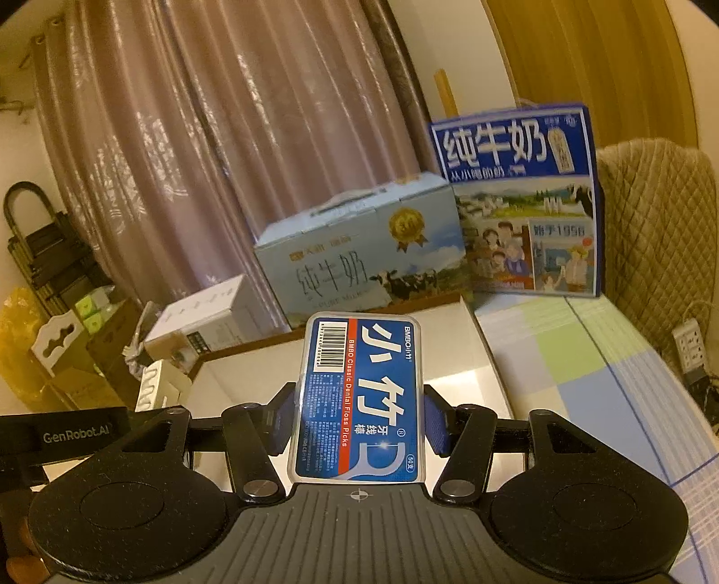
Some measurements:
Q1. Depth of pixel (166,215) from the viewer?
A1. 52.9 in.

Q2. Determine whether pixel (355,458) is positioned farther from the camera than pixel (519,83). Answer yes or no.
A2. No.

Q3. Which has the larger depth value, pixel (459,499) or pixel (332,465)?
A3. Pixel (332,465).

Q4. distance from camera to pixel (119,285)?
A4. 59.8 in.

